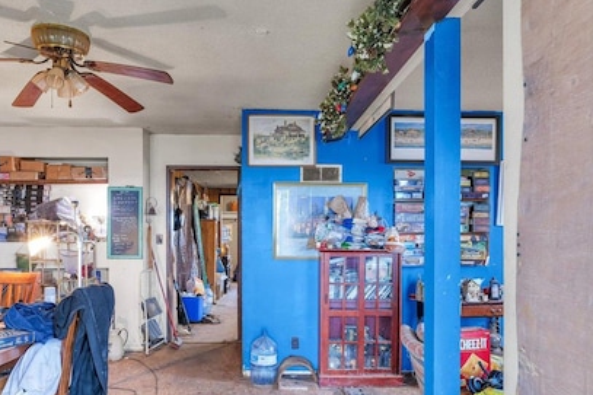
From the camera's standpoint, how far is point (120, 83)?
340cm

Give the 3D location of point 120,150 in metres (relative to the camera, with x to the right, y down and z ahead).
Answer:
(-2.02, -0.53, 4.92)

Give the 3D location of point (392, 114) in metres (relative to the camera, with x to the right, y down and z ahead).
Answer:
(0.94, -0.81, 4.26)

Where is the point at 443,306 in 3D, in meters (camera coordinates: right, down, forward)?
(0.63, 0.47, 1.83)

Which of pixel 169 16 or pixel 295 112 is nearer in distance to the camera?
pixel 169 16

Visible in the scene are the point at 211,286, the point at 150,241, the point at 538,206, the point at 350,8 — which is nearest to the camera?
the point at 538,206

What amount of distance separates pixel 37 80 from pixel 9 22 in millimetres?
324

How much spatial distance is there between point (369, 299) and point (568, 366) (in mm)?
3124

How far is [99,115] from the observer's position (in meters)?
4.37

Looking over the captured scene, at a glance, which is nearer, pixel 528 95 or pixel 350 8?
pixel 528 95

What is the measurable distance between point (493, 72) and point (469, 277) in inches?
81.3

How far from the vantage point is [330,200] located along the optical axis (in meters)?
4.23

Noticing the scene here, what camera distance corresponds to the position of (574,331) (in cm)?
81

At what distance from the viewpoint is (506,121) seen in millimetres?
1100

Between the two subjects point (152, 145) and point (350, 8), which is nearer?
point (350, 8)

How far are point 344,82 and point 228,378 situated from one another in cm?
283

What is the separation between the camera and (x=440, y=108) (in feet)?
6.17

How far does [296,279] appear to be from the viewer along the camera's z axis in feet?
13.6

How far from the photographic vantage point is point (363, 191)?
425 cm

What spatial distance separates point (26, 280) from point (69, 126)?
2007 mm

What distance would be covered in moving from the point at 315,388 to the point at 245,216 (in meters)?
1.70

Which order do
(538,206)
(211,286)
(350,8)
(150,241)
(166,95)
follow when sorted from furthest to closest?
(211,286)
(150,241)
(166,95)
(350,8)
(538,206)

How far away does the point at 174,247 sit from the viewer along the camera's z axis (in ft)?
18.2
